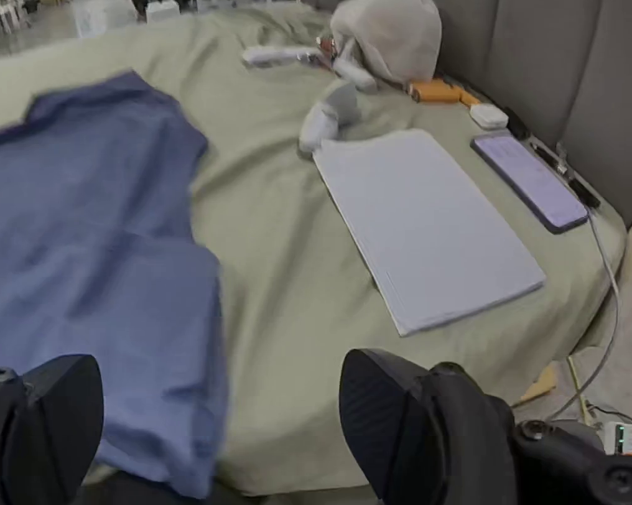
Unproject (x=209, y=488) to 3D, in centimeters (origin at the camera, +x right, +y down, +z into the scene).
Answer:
(-4.7, 12.9, 16.0)

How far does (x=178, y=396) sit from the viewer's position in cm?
17.9

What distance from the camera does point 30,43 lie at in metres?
2.567

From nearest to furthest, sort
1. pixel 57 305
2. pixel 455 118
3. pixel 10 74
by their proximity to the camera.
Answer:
pixel 57 305, pixel 455 118, pixel 10 74

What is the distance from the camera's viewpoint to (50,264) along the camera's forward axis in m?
0.223

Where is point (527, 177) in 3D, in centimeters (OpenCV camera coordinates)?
(25.2, -7.5, 37.1)

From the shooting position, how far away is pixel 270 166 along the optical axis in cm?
35.0

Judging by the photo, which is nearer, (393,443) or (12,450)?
(12,450)

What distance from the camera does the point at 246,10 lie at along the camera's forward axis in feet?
2.688

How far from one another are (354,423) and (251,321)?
0.128 metres

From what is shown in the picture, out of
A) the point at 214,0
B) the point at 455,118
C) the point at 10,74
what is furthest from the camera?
the point at 214,0

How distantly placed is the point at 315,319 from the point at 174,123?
28.7 centimetres

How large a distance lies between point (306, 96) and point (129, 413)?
0.444 metres

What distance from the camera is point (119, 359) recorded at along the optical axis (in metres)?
0.188

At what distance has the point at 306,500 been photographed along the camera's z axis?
7.31 inches

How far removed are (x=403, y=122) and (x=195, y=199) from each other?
0.946ft

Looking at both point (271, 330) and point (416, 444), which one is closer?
point (416, 444)

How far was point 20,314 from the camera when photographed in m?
0.192

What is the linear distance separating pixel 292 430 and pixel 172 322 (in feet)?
0.329

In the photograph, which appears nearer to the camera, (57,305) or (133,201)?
(57,305)

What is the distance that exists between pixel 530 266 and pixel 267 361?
0.755 feet

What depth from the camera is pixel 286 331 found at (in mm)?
227

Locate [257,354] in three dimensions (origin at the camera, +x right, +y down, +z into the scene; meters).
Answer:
(-0.034, 0.063, 0.213)
